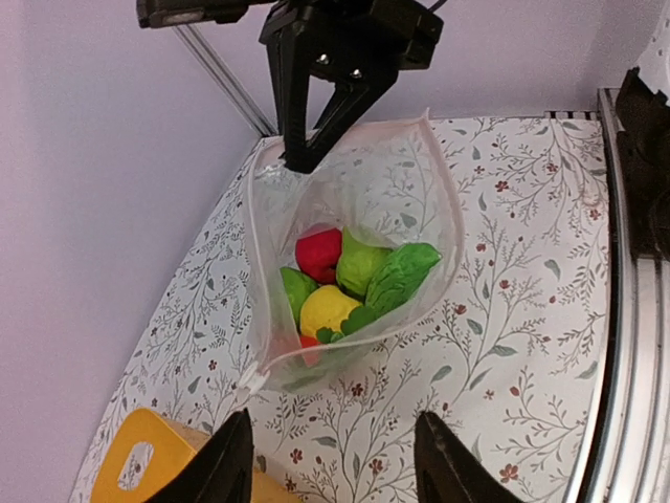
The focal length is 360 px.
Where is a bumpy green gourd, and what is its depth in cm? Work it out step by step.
Position in the image: (359, 262)
Edges: (343, 289), (365, 245)
Size in pixels = √((365 - 343)² + (289 - 245)²) = 49 px
True size ≈ 5.3 cm
Distance = focal length · true size / size in pixels = 360 · 5.3 / 49 = 38.9 cm
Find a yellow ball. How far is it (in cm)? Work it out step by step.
Position in the image: (327, 308)
Edges: (306, 335), (341, 293)
Size in pixels = √((341 - 306)² + (335 - 293)²) = 55 px
True size ≈ 6.0 cm
Distance = focal length · true size / size in pixels = 360 · 6.0 / 55 = 39.3 cm
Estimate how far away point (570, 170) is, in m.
0.388
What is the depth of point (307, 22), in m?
0.150
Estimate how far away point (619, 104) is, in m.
0.264
